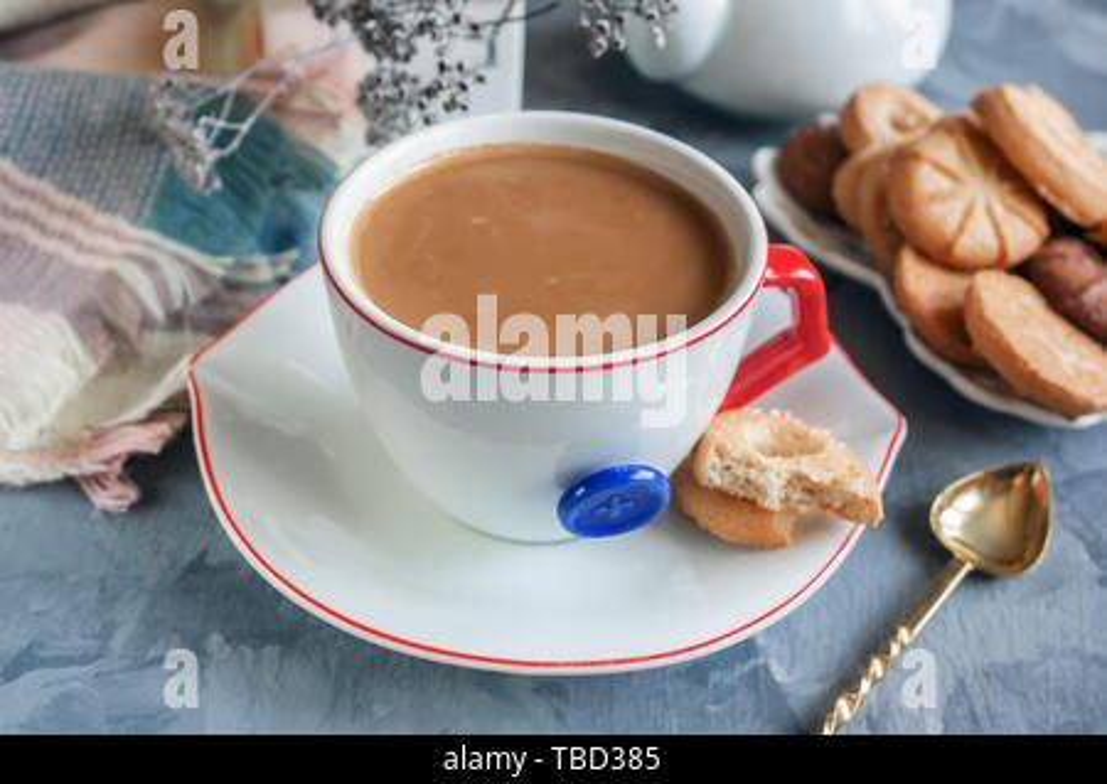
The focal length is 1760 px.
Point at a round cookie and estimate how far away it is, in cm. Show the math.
Location: (963, 200)
Edge pixels: (901, 148), (1029, 254)
Size in pixels = sqrt((1029 - 901)**2 + (254 - 148)**2) = 166 px
Actual size ~ 4.2 cm
Depth = focal length * actual size / size in pixels = 1760 * 4.2 / 166 = 44.5 cm
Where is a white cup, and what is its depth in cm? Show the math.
Location: (562, 431)
Edge pixels: (355, 387), (822, 323)
Size in pixels = sqrt((822 - 355)**2 + (387 - 323)**2) = 471 px
Actual size ~ 9.6 cm
Depth = focal length * actual size / size in pixels = 1760 * 9.6 / 471 = 35.9 cm
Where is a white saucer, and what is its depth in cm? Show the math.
Location: (461, 571)
Edge pixels: (200, 468), (820, 581)
Size in pixels = sqrt((820 - 200)**2 + (581 - 468)**2) = 630 px
Actual size ~ 13.4 cm
Depth = focal length * actual size / size in pixels = 1760 * 13.4 / 630 = 37.4 cm
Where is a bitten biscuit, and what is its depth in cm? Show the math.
Location: (785, 465)
Edge pixels: (699, 441), (879, 495)
Size in pixels = sqrt((879 - 699)**2 + (495 - 441)**2) = 188 px
Actual size ~ 4.0 cm
Depth = focal length * actual size / size in pixels = 1760 * 4.0 / 188 = 37.4 cm
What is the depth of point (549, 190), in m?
0.386
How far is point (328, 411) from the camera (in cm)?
40.5
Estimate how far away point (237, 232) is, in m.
0.460
